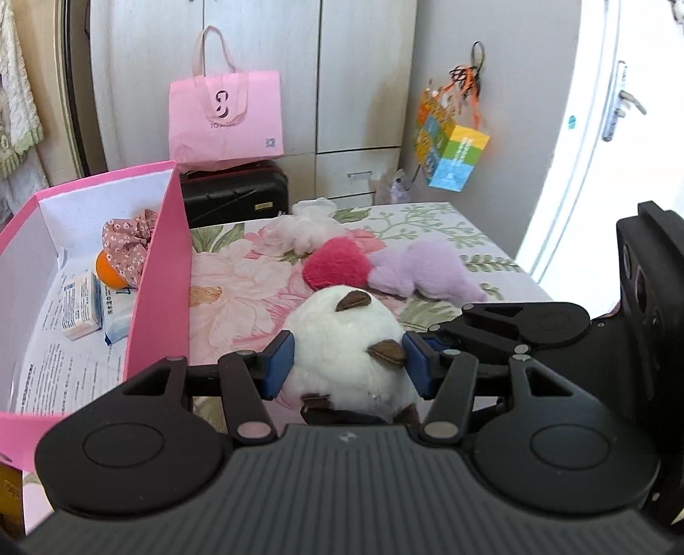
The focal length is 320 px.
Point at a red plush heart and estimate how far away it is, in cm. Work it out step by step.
Pixel: (338, 265)
Endpoints: (303, 265), (369, 261)
Apparent size = √((369 - 303)² + (265 - 261)²) = 66 px
Real size ≈ 6.5 cm
Distance = focal length × real size / apparent size = 320 × 6.5 / 66 = 31.5 cm
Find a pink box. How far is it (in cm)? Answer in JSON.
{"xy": [163, 273], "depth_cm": 19.9}
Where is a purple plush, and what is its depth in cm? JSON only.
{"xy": [428, 273], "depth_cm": 30.1}
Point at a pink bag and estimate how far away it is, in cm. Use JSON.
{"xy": [227, 120], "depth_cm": 74.7}
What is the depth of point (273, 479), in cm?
4.6
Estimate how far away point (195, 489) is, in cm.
4.1
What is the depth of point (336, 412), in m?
0.136
